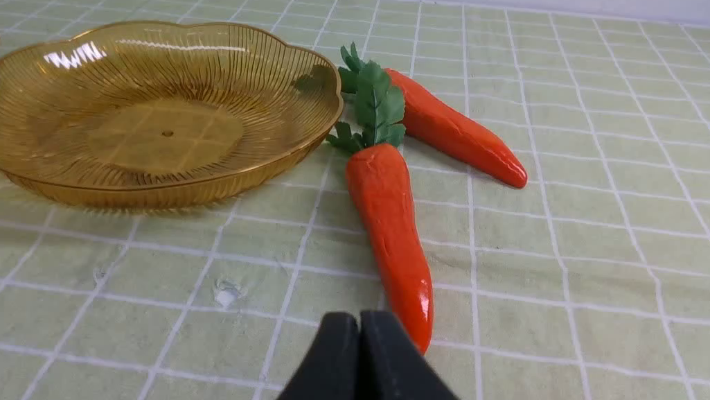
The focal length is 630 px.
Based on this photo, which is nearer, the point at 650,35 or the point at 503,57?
the point at 503,57

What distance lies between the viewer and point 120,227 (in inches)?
14.38

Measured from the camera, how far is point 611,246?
0.39m

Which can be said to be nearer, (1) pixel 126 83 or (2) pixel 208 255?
(2) pixel 208 255

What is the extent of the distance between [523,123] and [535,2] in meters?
0.30

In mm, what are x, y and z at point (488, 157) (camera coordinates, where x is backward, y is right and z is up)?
(-431, 91, 29)

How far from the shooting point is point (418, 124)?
457 mm

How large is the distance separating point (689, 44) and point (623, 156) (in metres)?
0.29

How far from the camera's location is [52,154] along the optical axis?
0.42 meters

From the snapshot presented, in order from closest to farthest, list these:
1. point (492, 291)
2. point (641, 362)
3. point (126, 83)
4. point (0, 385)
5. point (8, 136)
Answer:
point (0, 385) → point (641, 362) → point (492, 291) → point (8, 136) → point (126, 83)

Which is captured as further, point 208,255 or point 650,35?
point 650,35

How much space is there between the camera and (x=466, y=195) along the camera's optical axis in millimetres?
419

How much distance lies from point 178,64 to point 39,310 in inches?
10.41

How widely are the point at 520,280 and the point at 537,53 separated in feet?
1.15

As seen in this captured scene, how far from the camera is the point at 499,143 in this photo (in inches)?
17.09

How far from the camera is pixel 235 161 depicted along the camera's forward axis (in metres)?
0.43

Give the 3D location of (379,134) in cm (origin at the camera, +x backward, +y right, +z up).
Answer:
(-41.5, 1.6, 4.4)

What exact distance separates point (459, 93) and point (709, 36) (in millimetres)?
347

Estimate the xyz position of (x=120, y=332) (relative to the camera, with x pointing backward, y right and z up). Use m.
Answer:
(-0.303, -0.113, -0.064)

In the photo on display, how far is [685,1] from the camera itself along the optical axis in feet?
2.37

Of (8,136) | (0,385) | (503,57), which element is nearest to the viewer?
(0,385)

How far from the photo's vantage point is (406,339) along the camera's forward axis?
0.10 meters

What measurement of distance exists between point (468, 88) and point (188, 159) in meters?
0.26
